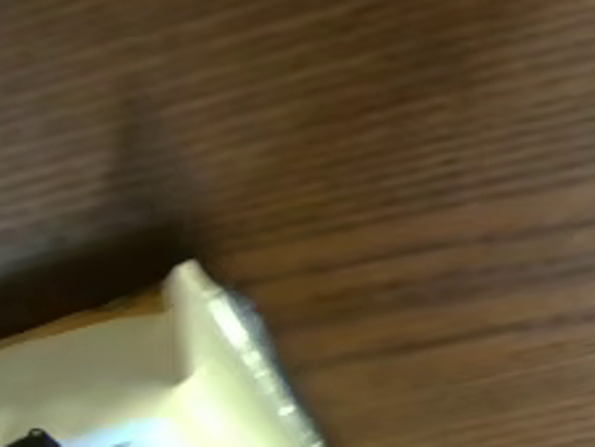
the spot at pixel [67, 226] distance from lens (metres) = 0.165
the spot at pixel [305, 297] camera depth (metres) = 0.162
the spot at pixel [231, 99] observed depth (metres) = 0.147
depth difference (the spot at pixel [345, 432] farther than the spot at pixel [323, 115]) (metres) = 0.030
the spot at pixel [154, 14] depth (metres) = 0.143
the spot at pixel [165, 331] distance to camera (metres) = 0.146
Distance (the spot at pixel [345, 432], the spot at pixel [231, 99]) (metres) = 0.071
